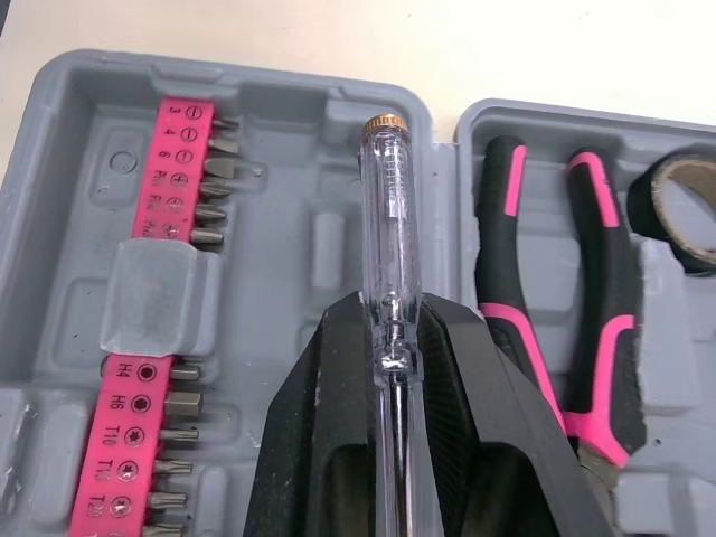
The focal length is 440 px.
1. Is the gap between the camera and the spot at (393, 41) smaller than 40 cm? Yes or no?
yes
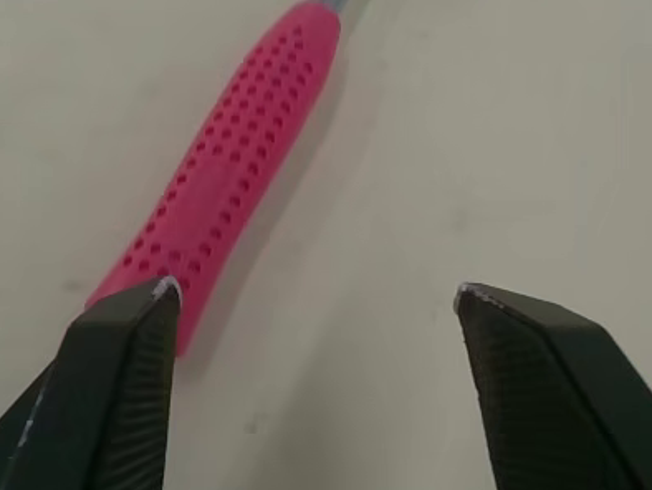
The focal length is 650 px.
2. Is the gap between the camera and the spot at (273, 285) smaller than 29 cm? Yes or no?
yes
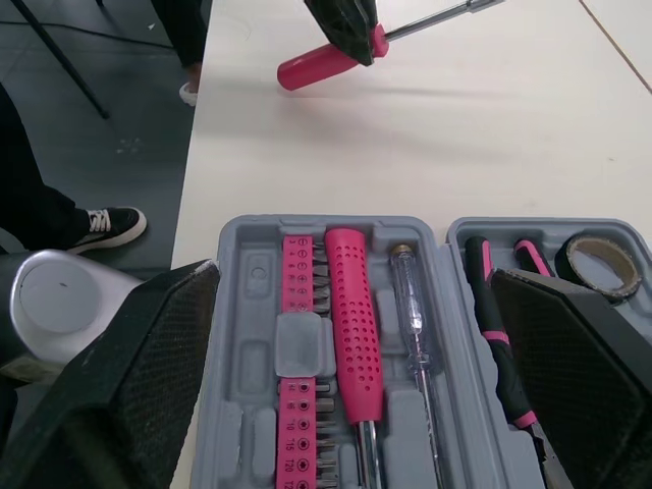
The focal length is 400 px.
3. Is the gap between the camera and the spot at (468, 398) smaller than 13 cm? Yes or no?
no
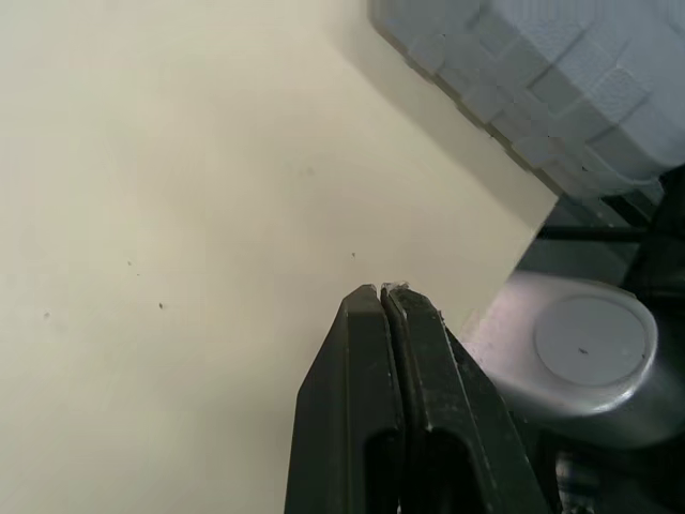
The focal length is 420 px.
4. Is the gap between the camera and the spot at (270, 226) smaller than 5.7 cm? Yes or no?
no
